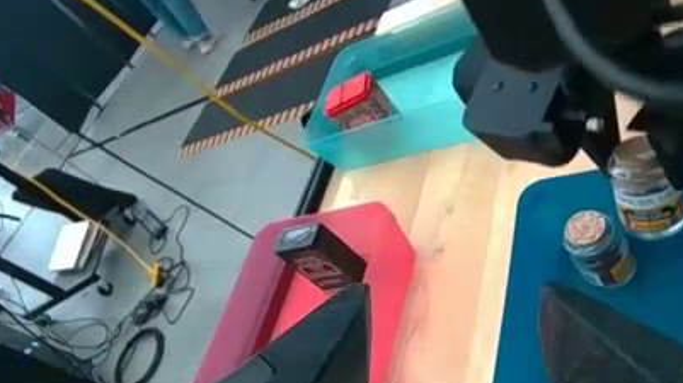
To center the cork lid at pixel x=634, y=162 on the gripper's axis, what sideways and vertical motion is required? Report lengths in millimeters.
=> right: 125 mm and down: 23 mm
